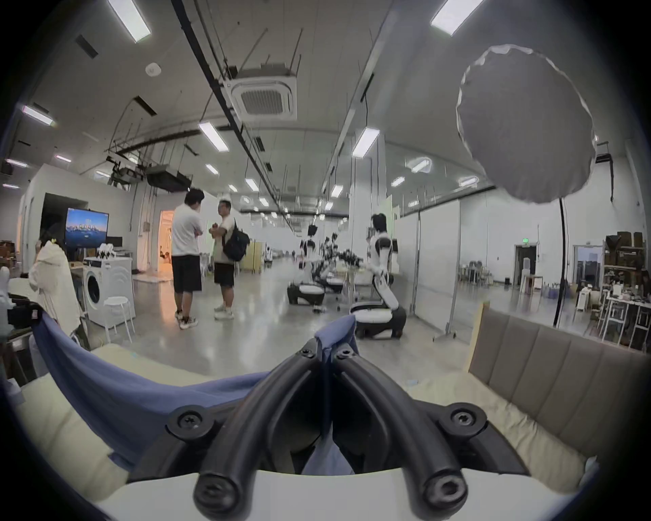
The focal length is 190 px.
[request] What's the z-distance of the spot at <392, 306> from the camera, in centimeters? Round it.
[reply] Roughly 231 cm.
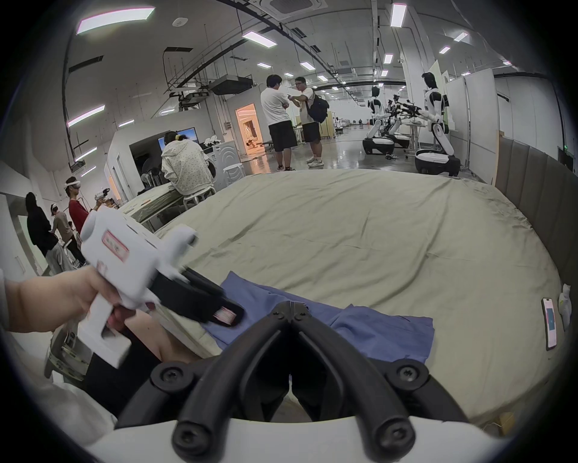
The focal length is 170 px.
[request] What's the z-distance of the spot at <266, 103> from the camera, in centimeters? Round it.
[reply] Roughly 215 cm.
